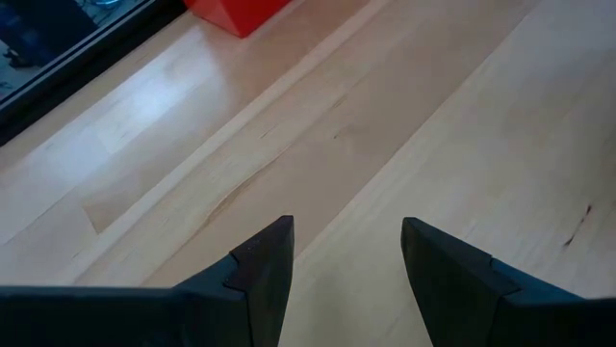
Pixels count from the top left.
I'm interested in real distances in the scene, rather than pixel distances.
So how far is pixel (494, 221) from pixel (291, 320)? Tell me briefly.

Best guess: 9.3 cm.

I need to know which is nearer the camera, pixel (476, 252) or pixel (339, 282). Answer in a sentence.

It looks like pixel (476, 252) is nearer.

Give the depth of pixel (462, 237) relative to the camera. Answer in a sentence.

It's roughly 12.8 cm from the lens.

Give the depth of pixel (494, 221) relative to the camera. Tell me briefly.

Depth: 12.8 cm.

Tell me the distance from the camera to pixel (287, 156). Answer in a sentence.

It's 17.1 cm away.

